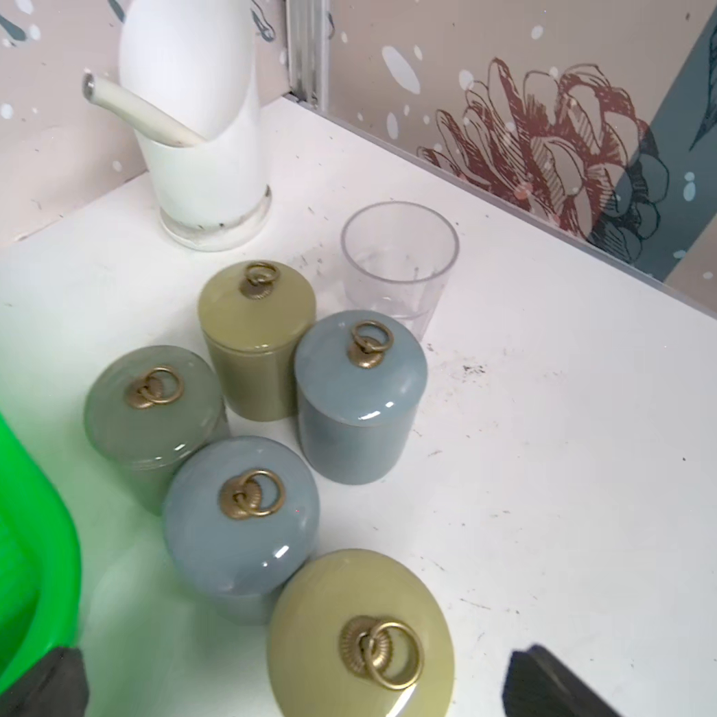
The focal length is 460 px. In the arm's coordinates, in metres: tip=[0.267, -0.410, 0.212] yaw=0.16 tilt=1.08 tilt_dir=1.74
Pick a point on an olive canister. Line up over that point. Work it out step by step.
Olive canister: pixel (357, 660)
Going straight down, the gripper lands at: (303, 704)
Error right in the image ~ 0.021 m
Error up in the image ~ 0.014 m
Image right, in the arm's axes = (cos(yaw), sin(yaw)) = (cos(0.16), sin(0.16)) = (0.987, 0.159)
Image up, in the arm's axes = (-sin(yaw), cos(yaw)) = (-0.159, 0.987)
Move = error right * image right + error up * image up = 0.021 * (0.987, 0.159) + 0.014 * (-0.159, 0.987) = (0.019, 0.017) m
New position = tip + move = (0.267, -0.410) + (0.019, 0.017) = (0.286, -0.393) m
Distance to move = sqrt(0.019**2 + 0.017**2) = 0.025 m
Lined up before moving (within 0.02 m)? 0.025 >= 0.02, so no
